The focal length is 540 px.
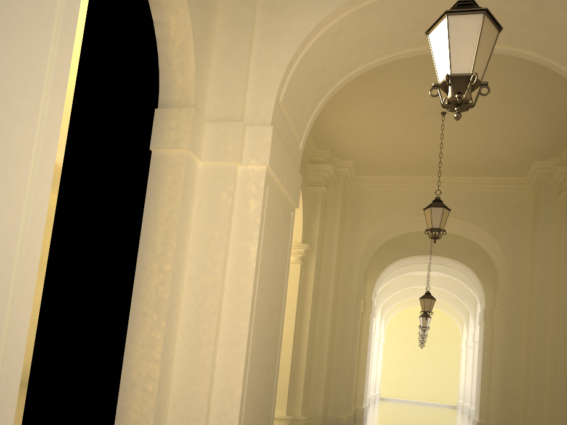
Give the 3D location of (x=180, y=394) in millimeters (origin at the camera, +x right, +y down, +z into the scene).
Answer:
(-1020, 1783, 5119)

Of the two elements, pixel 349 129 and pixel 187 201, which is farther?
pixel 349 129

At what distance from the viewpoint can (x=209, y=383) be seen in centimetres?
508

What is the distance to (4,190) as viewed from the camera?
2213mm

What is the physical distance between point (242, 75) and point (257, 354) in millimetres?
2950

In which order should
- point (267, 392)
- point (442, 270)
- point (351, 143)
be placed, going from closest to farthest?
1. point (267, 392)
2. point (351, 143)
3. point (442, 270)

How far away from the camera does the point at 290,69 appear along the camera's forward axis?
610 cm

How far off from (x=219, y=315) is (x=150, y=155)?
1754 millimetres

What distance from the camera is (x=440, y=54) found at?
12.6ft

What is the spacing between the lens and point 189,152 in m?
5.56

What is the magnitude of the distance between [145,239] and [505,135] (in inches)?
336

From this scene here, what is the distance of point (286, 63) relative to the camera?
6.01 meters

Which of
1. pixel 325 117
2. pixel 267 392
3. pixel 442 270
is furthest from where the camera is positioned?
pixel 442 270

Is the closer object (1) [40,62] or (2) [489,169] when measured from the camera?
(1) [40,62]

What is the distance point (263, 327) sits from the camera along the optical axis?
227 inches

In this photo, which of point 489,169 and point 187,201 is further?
point 489,169

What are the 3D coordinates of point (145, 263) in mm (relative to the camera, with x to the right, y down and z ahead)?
(-1358, 504, 5285)

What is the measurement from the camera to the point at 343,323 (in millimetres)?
13434

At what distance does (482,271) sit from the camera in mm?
17311

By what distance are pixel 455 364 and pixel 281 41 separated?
35.5 meters

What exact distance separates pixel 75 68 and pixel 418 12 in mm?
6933

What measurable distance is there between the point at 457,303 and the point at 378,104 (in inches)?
849

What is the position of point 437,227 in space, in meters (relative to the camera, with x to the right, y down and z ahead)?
(2.82, 0.28, 9.93)
